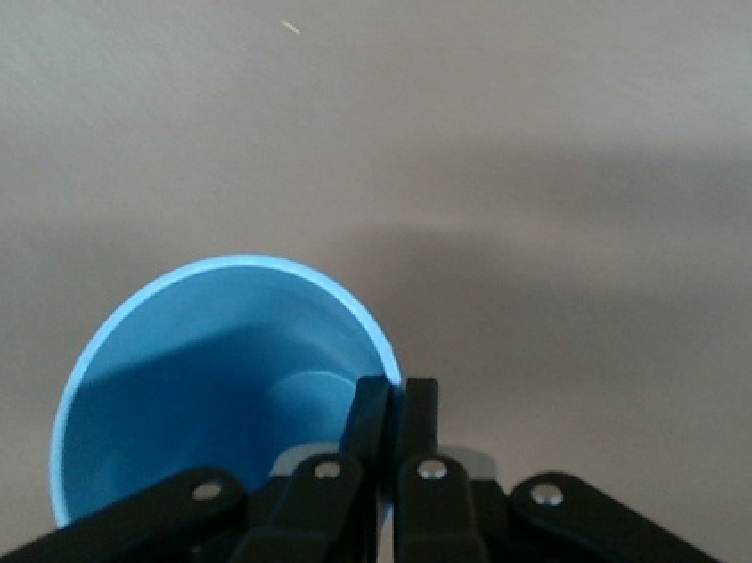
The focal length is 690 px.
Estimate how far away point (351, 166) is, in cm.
30.0
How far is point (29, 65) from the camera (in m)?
0.282
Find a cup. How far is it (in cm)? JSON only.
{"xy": [205, 375], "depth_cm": 19.0}
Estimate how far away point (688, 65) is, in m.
0.310
